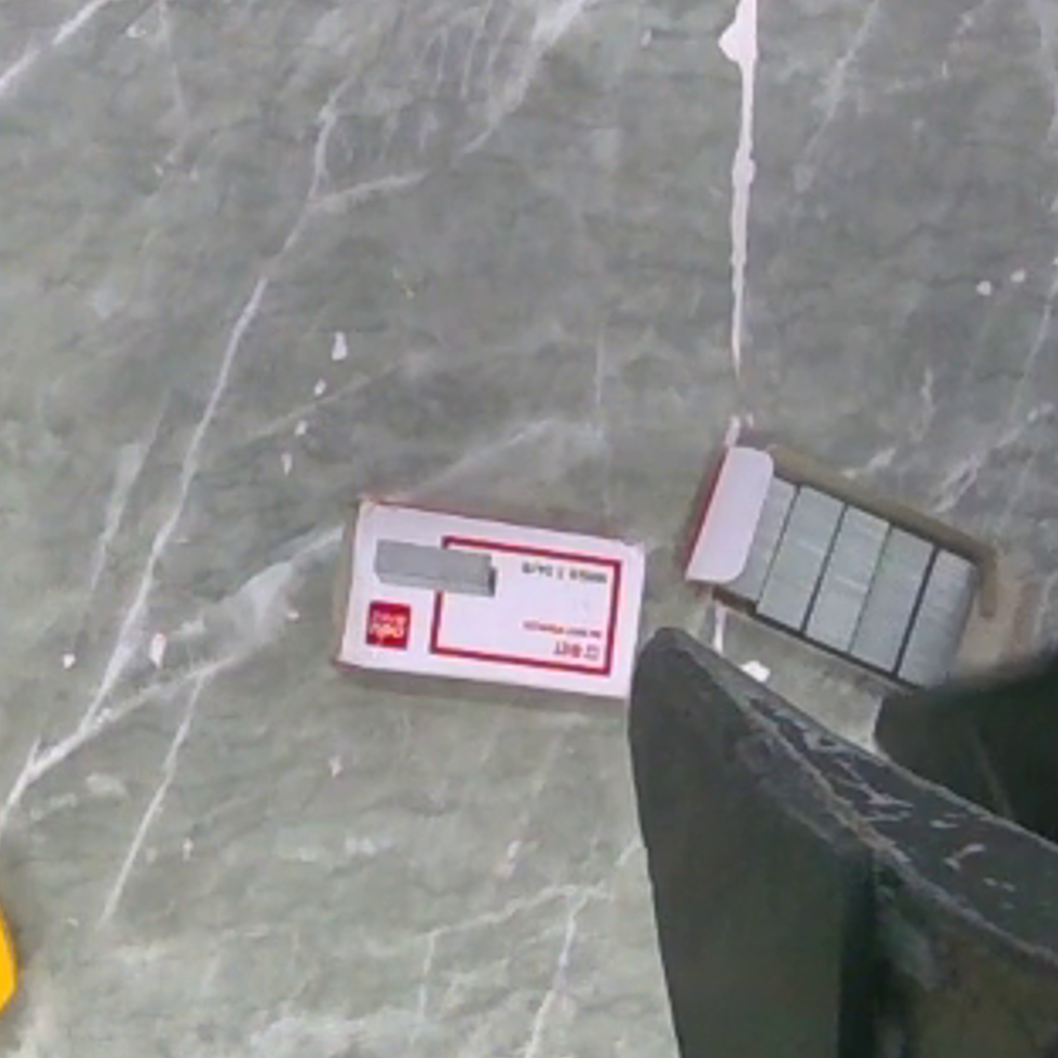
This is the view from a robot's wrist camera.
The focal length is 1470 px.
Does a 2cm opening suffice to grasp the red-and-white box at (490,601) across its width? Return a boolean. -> False
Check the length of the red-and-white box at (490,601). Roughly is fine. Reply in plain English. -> End to end, the red-and-white box at (490,601) spans about 7cm.
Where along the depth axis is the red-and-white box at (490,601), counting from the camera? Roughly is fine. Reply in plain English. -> In this image, the depth of the red-and-white box at (490,601) is roughly 34cm.
